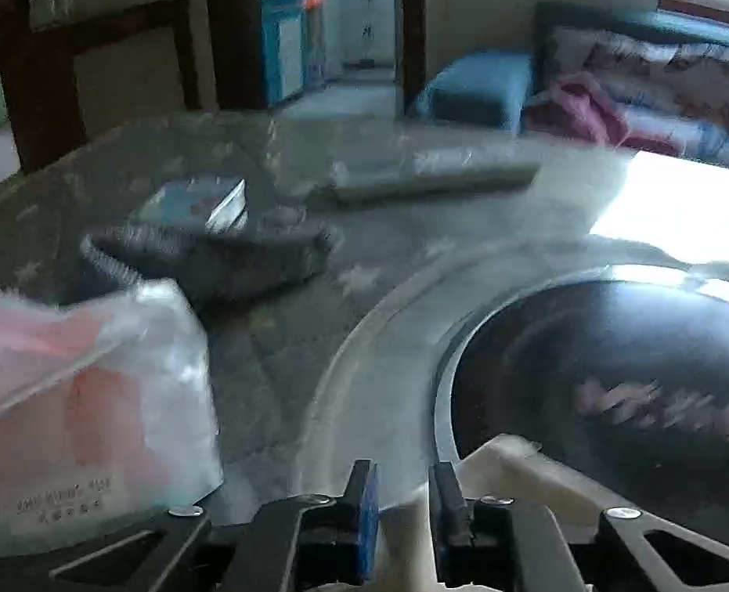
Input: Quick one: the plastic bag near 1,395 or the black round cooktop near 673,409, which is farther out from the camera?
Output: black round cooktop
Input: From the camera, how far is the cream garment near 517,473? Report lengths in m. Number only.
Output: 0.184
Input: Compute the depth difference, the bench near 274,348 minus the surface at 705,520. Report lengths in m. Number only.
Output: 0.098
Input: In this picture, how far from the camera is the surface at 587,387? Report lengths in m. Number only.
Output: 0.245
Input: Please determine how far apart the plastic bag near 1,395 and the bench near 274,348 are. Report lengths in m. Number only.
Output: 0.140
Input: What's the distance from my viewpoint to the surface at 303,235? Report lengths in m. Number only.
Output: 0.315
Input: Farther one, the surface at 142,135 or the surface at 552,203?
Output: surface at 142,135
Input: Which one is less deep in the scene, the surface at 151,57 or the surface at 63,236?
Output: surface at 63,236
